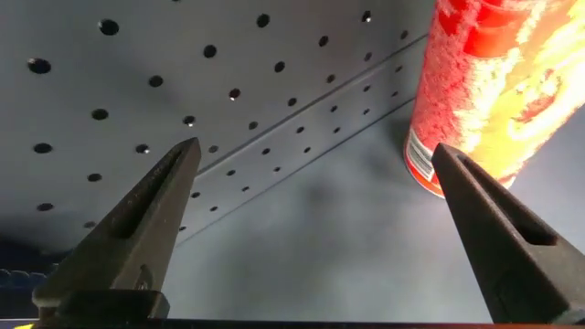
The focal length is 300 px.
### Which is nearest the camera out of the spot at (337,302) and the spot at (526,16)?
spot at (526,16)

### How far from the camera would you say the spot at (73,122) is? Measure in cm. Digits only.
11.3

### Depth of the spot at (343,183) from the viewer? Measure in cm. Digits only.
20.6

